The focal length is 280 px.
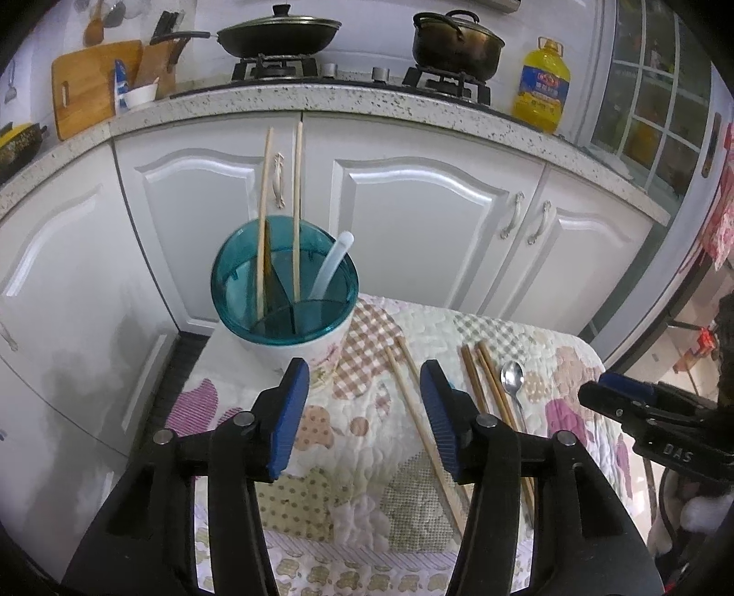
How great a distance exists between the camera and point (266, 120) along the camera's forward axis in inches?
14.85

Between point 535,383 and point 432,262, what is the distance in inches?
13.37

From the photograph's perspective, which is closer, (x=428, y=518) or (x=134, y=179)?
(x=428, y=518)

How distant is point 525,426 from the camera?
265 mm

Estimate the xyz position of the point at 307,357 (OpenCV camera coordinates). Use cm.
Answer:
(-4.2, 4.3, 20.6)

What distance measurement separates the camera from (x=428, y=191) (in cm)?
46.9

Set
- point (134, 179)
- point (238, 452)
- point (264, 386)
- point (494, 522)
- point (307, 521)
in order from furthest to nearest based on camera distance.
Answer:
point (134, 179)
point (264, 386)
point (307, 521)
point (238, 452)
point (494, 522)

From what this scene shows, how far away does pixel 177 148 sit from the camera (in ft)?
1.300

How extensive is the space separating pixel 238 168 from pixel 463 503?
0.587m

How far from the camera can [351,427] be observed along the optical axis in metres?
0.256

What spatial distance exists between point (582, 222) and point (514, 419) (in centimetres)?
48.2

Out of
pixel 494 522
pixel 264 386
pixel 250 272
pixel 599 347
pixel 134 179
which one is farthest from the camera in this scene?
pixel 599 347

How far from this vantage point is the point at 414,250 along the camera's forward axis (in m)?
0.563

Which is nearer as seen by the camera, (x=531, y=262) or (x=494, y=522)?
(x=494, y=522)

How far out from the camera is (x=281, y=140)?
15.96 inches

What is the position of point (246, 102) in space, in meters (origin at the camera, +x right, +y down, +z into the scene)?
(-0.183, -0.309, 0.335)

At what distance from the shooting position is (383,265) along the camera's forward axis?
1.948 ft

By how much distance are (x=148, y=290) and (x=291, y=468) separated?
2.284 feet

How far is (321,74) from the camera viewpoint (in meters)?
0.399

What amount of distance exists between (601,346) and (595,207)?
502 mm

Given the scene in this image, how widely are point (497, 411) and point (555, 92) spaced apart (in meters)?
0.936

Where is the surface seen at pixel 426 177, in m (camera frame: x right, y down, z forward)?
(0.109, -0.213, 0.449)

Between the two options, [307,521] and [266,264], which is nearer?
[307,521]
